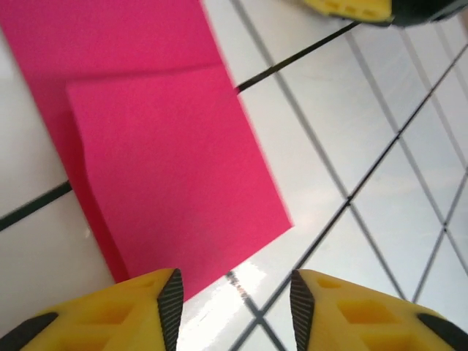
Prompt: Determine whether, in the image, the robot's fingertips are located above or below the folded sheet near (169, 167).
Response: Below

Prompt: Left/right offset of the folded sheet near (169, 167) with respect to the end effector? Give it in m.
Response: Left 0.030 m

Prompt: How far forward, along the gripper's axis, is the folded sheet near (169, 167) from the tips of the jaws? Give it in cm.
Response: 5.0 cm

